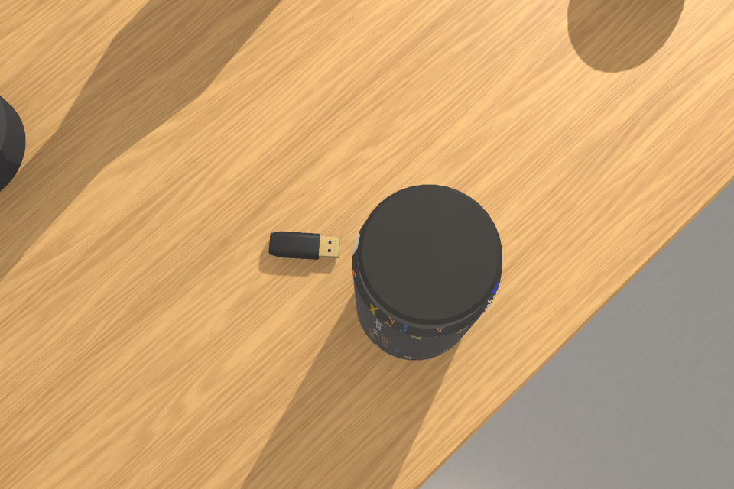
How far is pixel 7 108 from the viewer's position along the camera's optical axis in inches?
18.79

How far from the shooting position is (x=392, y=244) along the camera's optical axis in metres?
0.347

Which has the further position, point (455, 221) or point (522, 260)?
point (522, 260)

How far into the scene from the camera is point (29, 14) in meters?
0.520

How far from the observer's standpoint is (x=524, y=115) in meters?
0.501

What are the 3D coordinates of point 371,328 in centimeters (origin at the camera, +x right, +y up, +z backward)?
(0.2, -4.3, -41.1)

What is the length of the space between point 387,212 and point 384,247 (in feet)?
0.053

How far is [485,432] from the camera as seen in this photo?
3.879ft

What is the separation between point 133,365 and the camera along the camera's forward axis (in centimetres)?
46.4

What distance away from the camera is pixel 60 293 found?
1.557ft

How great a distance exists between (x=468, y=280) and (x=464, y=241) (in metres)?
0.017

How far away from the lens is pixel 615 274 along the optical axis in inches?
18.75

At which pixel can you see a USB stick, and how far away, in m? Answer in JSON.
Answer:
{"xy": [303, 245], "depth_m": 0.472}

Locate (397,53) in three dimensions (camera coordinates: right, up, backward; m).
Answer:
(0.020, 0.124, -0.512)

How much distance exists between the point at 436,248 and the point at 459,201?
2.4 centimetres

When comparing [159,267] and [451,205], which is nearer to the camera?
[451,205]

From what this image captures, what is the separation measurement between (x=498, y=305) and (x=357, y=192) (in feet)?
0.360

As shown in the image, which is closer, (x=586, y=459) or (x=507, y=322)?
(x=507, y=322)
